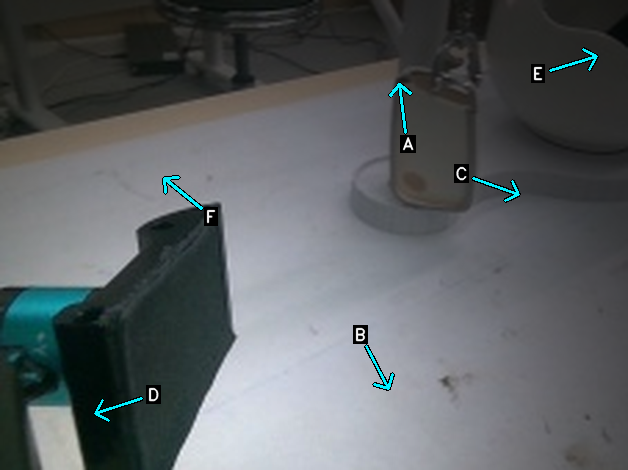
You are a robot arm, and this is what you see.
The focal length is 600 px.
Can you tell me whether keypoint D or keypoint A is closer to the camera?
keypoint D

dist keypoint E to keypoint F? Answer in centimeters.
23.7

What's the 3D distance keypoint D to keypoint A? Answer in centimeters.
23.1

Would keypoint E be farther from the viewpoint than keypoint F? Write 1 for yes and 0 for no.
0

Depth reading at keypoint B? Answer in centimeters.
22.0

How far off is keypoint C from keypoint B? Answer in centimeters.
16.3

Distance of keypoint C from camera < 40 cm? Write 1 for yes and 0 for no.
1

